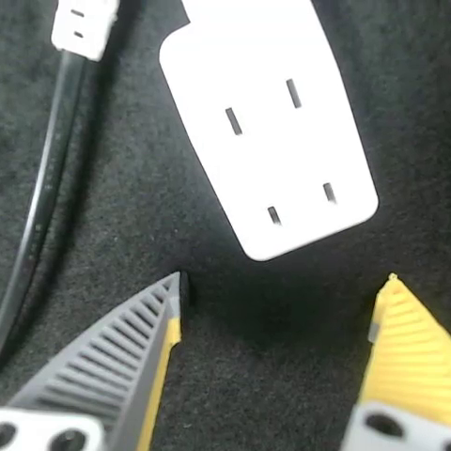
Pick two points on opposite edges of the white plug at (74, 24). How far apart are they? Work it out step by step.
Actual size ≈ 1.0 cm
Edges: (54, 20), (109, 31)
Size in pixels = √((109 − 54)² + (31 − 20)²) = 56 px
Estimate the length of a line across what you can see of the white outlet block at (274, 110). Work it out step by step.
Actual size ≈ 3.0 cm
Edges: (191, 143), (343, 84)
Size in pixels = √((343 − 191)² + (143 − 84)²) = 163 px
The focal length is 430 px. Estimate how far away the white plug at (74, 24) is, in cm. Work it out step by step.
Distance from the camera = focal length × actual size / size in pixels = 430 × 1.0 / 56 = 7.7 cm
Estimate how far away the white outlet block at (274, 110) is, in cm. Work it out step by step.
Distance from the camera = focal length × actual size / size in pixels = 430 × 3.0 / 163 = 7.9 cm
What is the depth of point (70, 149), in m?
0.10
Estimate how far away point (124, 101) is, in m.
0.10
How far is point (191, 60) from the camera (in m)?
0.08
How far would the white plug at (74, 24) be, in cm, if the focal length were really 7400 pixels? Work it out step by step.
Distance from the camera = focal length × actual size / size in pixels = 7400 × 1.0 / 56 = 132.1 cm
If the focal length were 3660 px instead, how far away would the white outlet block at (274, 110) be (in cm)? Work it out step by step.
Distance from the camera = focal length × actual size / size in pixels = 3660 × 3.0 / 163 = 67.4 cm
